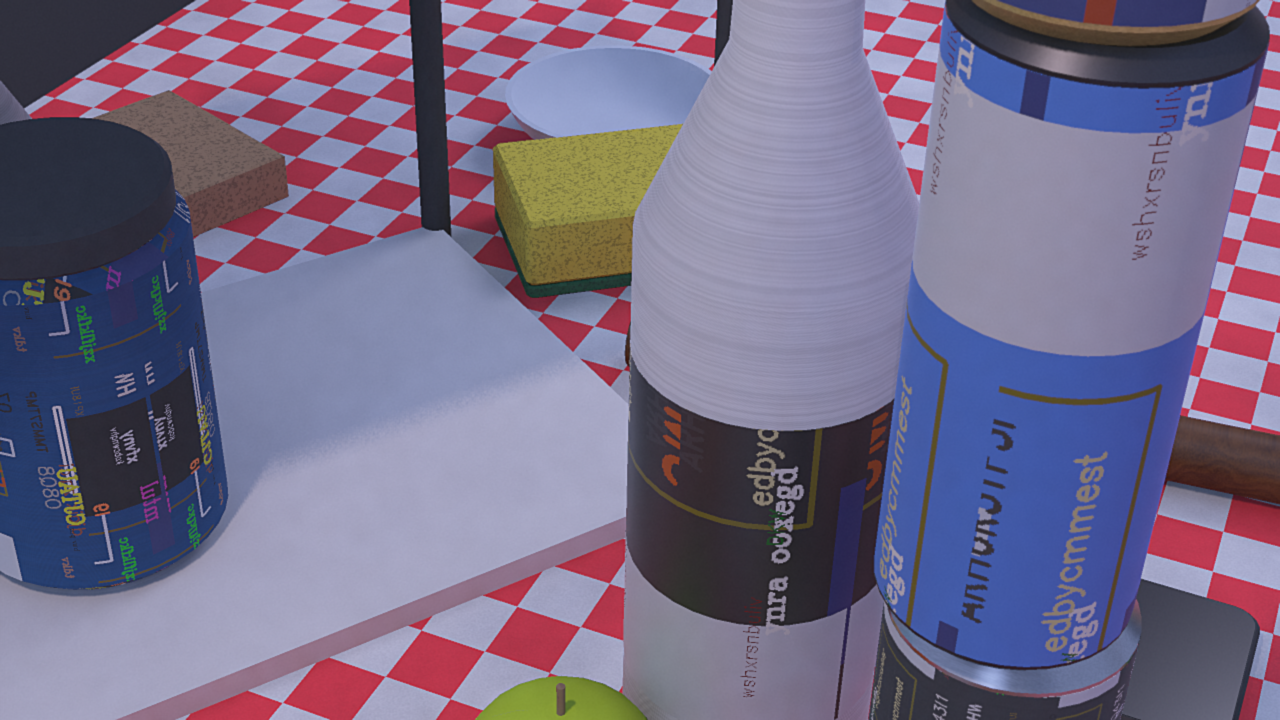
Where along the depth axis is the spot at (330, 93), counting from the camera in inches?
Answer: roughly 37 inches
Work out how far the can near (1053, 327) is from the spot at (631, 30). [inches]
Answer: roughly 28 inches
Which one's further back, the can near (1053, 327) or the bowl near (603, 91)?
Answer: the bowl
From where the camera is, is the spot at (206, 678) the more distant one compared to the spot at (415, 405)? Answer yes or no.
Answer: no
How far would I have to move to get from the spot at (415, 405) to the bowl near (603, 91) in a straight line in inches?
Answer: roughly 11 inches
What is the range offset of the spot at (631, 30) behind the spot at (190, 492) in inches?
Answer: roughly 16 inches
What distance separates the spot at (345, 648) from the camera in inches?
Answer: roughly 23 inches
